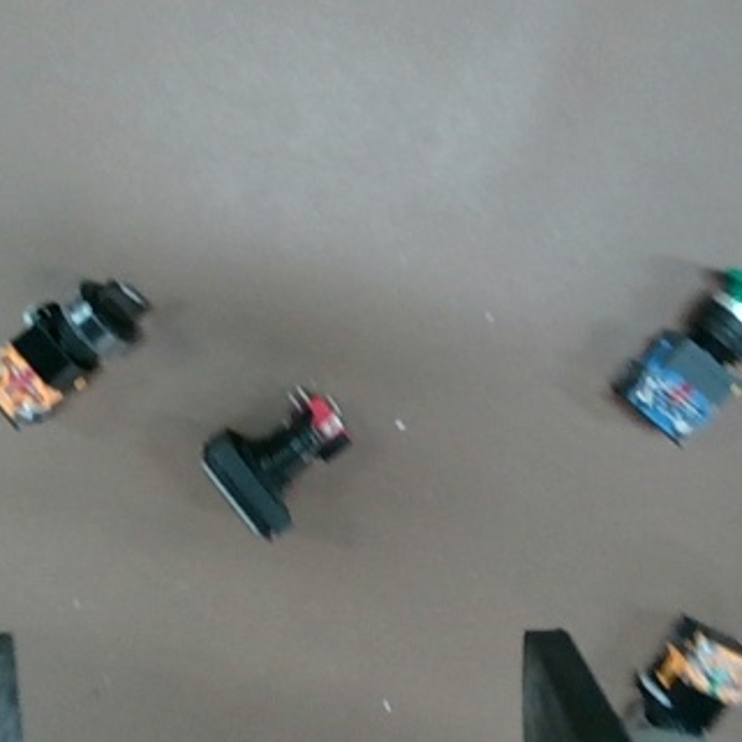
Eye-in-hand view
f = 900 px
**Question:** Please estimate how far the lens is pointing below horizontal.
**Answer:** 79 degrees.

